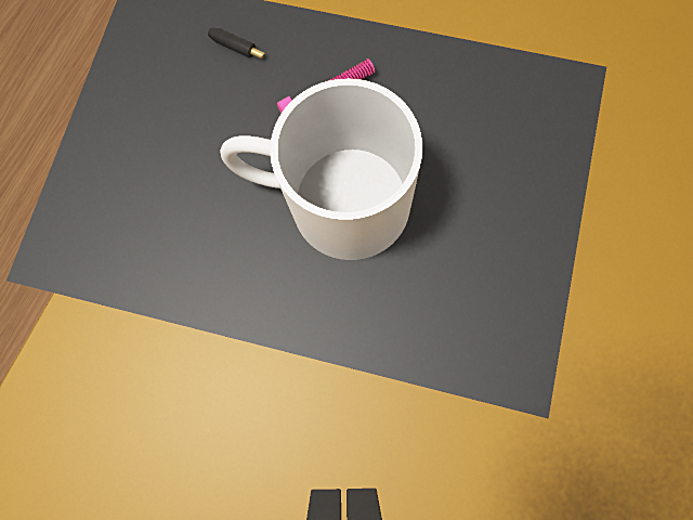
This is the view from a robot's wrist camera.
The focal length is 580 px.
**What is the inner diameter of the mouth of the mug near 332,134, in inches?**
3.1

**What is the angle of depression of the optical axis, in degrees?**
76

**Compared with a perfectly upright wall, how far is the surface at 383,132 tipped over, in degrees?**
0

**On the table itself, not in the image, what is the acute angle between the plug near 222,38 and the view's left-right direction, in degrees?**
28

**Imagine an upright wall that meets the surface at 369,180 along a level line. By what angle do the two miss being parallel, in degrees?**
90

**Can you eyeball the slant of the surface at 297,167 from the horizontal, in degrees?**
90

